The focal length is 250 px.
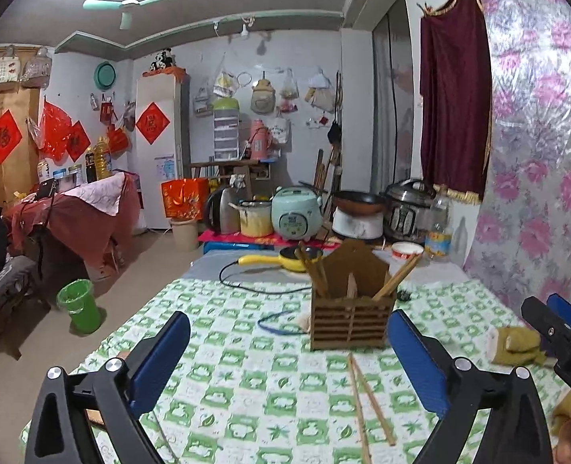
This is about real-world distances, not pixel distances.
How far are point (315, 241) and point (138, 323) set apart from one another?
2.524 feet

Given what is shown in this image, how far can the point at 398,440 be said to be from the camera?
209 millimetres

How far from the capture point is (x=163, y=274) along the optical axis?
1660 mm

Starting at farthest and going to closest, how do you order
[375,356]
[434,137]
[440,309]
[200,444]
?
1. [434,137]
2. [440,309]
3. [375,356]
4. [200,444]

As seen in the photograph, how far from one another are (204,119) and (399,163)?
2.124m

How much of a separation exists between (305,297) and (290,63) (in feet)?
8.031

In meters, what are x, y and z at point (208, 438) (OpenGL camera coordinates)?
(-0.103, -0.266, -0.222)

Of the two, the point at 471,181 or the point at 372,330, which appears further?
the point at 471,181

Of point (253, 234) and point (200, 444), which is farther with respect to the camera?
point (253, 234)

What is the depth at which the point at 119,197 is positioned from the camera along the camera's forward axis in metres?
1.514

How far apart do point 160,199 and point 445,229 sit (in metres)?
2.548

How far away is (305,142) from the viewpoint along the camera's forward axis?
242.2 centimetres

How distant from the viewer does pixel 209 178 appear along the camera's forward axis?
2.289 m

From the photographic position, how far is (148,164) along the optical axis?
2259 mm

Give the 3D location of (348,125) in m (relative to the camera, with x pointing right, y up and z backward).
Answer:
(0.603, 1.034, -2.151)

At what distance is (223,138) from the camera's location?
210.3 cm

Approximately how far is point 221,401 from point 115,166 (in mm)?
3138

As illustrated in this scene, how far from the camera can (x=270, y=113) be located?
7.591 ft

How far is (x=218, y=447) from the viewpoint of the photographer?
0.210 metres

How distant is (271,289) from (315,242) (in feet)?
1.443

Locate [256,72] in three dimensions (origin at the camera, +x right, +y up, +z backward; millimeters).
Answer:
(-306, 1684, -2172)

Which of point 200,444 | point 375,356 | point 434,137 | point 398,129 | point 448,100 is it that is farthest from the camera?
point 398,129

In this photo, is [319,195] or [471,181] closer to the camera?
[471,181]
